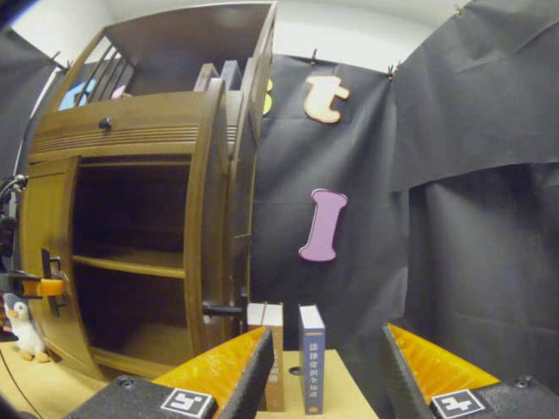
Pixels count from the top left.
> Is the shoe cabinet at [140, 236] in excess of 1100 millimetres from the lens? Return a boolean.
false
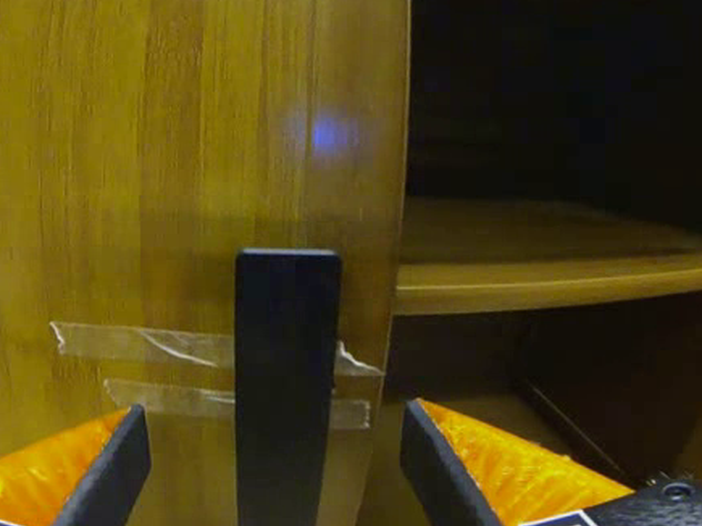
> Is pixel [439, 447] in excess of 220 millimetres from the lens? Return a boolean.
false
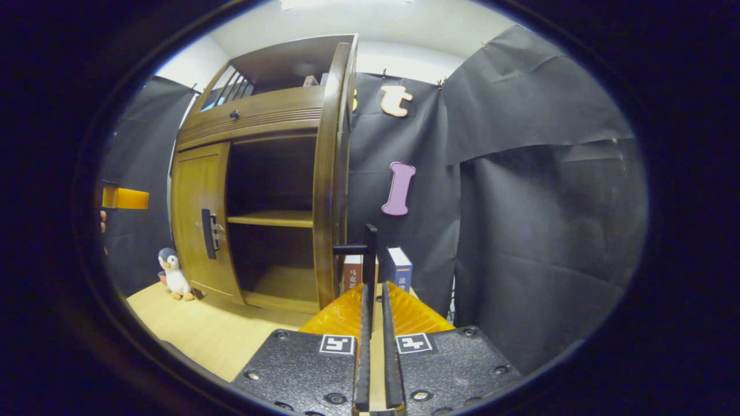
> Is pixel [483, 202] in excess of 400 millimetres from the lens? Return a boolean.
true
